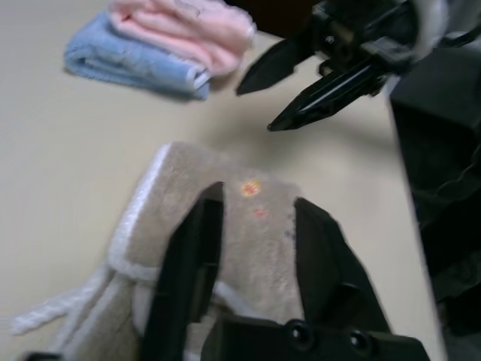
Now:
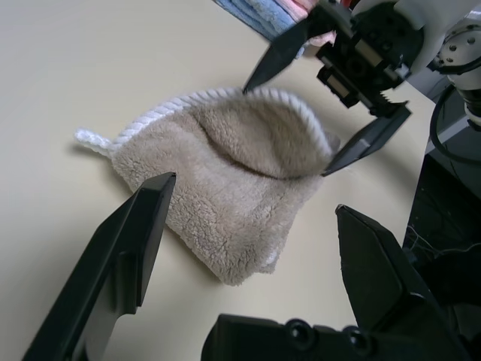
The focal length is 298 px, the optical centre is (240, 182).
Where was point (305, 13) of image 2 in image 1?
[191, 46]
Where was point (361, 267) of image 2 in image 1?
on the gripper
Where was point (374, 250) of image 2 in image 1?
on the gripper
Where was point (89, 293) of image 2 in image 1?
on the gripper
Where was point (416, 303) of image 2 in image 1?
on the gripper
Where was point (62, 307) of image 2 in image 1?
on the gripper
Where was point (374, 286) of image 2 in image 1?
on the gripper
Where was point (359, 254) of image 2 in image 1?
on the gripper
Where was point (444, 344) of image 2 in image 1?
on the gripper
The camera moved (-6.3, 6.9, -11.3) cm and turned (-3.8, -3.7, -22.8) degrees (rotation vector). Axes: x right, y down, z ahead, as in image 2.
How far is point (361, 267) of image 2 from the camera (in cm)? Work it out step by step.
In image 1: it moves with the camera, so can't triangulate
Depth by eye ≈ 10.4 cm
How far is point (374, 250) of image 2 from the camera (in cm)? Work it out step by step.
In image 1: it moves with the camera, so can't triangulate
Depth by eye ≈ 9.9 cm
